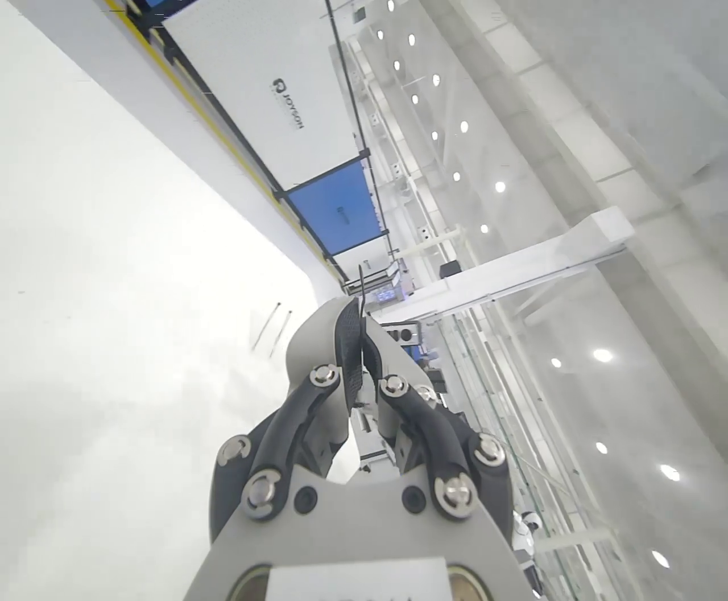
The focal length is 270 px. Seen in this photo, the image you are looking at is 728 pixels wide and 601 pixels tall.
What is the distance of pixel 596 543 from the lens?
425.9 centimetres

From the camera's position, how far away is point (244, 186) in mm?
1901

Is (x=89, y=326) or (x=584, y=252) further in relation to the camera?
(x=584, y=252)

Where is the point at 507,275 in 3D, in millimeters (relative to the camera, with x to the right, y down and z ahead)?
(1996, -570, 3494)

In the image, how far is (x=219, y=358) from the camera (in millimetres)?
338

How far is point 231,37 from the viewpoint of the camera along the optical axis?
147.6 cm

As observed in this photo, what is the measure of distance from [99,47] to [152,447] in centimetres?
181.8

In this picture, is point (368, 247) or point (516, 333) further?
point (516, 333)

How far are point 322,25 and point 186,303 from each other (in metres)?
2.11

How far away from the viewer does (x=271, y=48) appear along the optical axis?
5.082 ft

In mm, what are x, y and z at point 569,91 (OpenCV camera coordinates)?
(2903, -3160, 3479)

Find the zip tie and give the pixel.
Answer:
(362,280)

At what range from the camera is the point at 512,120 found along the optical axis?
4.05 meters

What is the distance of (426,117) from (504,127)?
2074 millimetres

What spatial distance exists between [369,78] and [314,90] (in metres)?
5.42

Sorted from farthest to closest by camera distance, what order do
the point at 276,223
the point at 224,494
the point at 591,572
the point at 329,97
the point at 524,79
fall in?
the point at 591,572 > the point at 524,79 > the point at 276,223 > the point at 329,97 > the point at 224,494

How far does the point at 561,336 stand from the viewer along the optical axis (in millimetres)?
4375

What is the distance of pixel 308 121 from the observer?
1928 mm
